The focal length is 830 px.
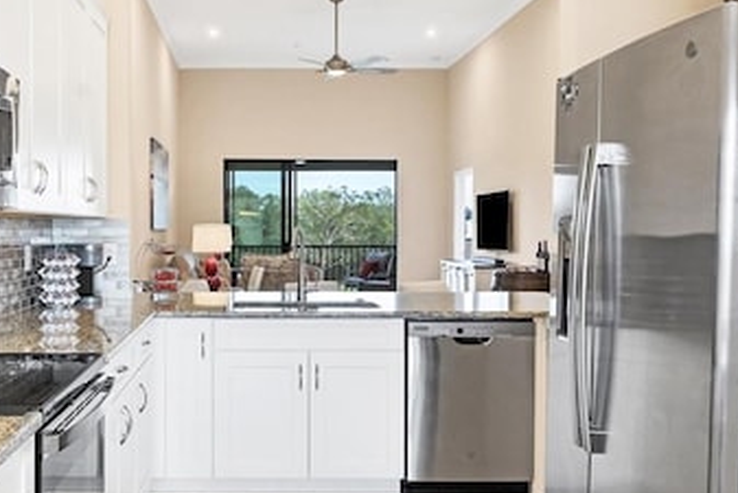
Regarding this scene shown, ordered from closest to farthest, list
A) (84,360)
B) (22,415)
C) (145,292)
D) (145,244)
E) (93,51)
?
1. (22,415)
2. (84,360)
3. (93,51)
4. (145,292)
5. (145,244)

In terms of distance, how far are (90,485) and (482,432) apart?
7.26ft

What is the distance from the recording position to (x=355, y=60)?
9348 mm

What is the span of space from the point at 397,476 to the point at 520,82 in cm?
434

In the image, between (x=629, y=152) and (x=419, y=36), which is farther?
(x=419, y=36)

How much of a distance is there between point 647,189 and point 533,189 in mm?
4919

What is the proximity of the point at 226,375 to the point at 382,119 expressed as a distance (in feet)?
21.2

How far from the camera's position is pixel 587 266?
221 centimetres

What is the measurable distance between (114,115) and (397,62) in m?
6.04

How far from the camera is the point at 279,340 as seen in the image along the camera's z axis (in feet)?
12.3

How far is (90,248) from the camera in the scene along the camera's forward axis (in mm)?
3826

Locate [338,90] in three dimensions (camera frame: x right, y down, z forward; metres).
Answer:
(-0.38, -1.82, 9.70)

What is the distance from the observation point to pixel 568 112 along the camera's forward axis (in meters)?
2.45

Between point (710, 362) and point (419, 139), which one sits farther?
point (419, 139)

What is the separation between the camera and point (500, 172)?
7753 millimetres

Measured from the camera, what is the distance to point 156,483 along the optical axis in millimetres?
3709

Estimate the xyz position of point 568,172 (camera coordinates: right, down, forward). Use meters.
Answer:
(0.55, -0.21, 2.42)

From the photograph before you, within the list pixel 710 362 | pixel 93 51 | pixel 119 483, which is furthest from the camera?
pixel 93 51

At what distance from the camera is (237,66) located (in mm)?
9488

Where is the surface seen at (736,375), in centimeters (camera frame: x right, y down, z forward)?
(72, 25, 177)

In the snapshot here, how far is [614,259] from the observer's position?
213cm

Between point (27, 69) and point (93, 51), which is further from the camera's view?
point (93, 51)

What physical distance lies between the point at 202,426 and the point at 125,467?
2.99 feet
